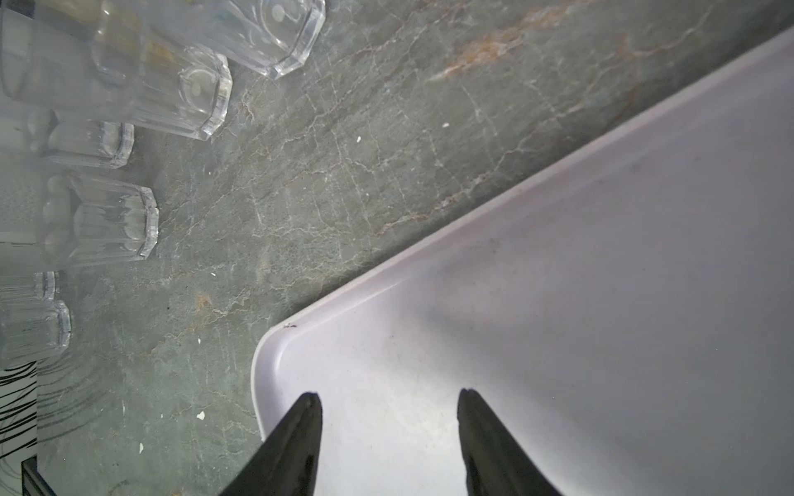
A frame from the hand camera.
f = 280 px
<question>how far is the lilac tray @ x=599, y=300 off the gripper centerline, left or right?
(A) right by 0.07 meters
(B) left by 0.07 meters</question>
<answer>A</answer>
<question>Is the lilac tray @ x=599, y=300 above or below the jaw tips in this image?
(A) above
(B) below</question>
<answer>A</answer>
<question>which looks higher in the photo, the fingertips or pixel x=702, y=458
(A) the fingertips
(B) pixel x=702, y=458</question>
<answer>A</answer>
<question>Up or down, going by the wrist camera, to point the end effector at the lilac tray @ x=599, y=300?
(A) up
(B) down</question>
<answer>A</answer>
